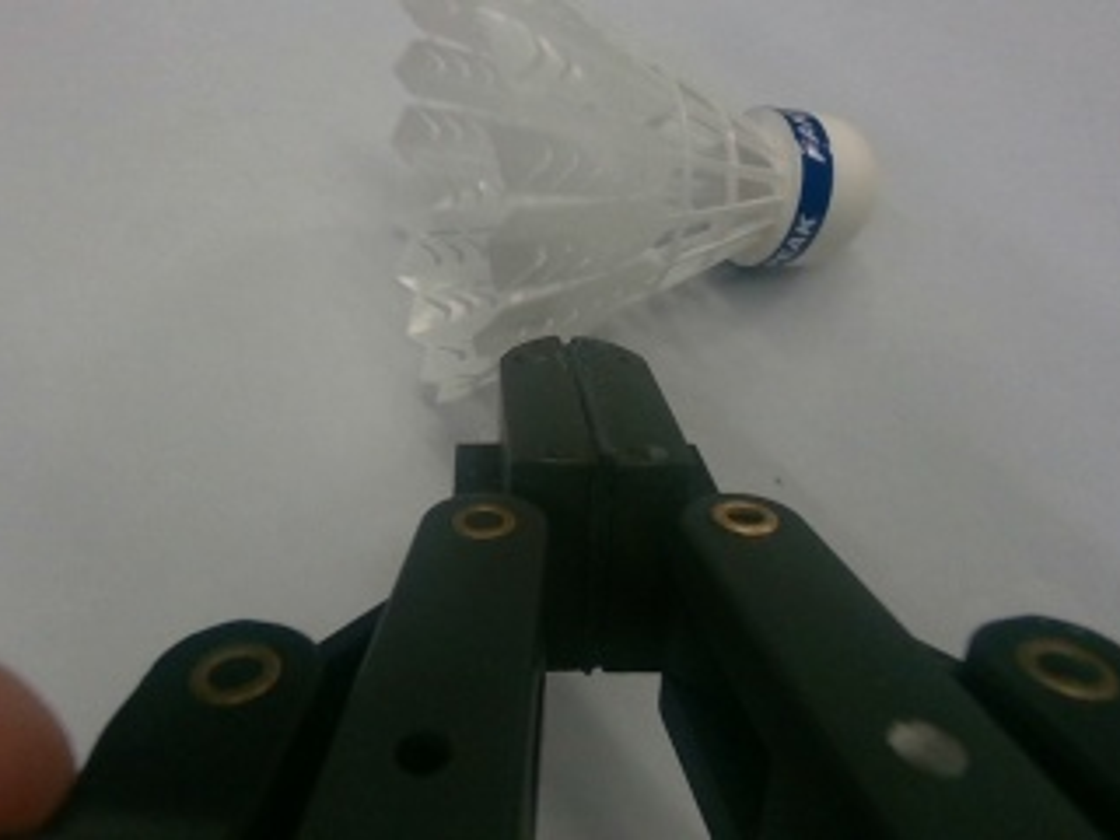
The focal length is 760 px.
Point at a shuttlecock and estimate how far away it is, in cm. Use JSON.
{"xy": [610, 183], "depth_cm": 10.9}
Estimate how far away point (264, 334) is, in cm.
13.7
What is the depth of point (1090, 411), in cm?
12.6
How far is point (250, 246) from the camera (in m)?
0.145
